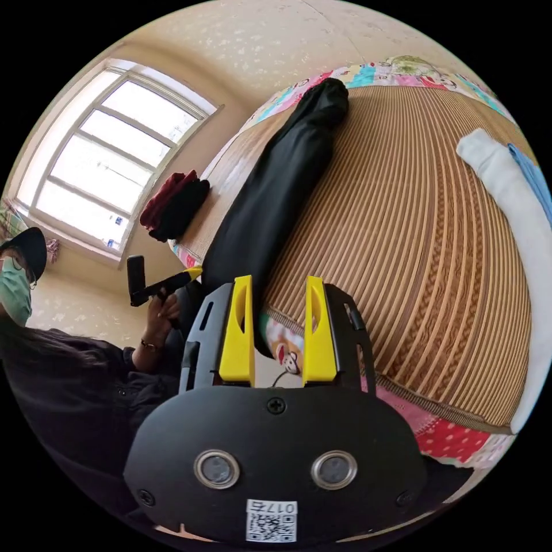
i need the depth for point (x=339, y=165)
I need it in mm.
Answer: 198 millimeters
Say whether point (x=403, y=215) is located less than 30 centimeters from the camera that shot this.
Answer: yes
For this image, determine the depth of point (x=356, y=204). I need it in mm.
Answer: 166 millimeters
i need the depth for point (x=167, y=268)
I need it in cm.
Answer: 128.1 centimeters
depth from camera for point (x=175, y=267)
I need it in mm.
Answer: 1327 millimeters
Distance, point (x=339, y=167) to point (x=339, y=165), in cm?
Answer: 0.6 centimeters
